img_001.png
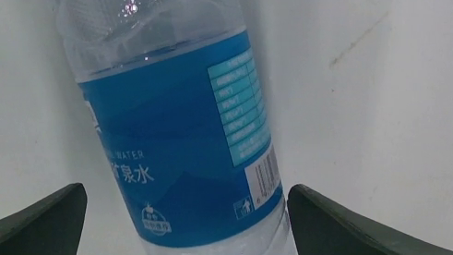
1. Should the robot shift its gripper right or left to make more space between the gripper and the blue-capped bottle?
right
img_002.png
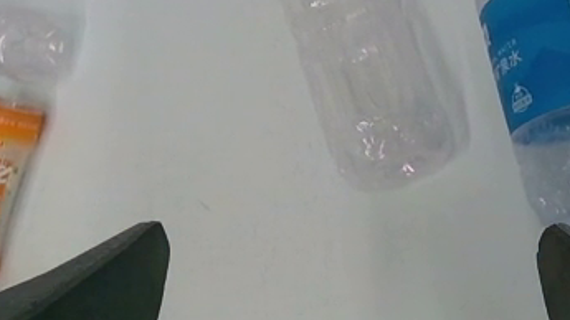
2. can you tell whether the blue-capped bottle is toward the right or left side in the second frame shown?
right
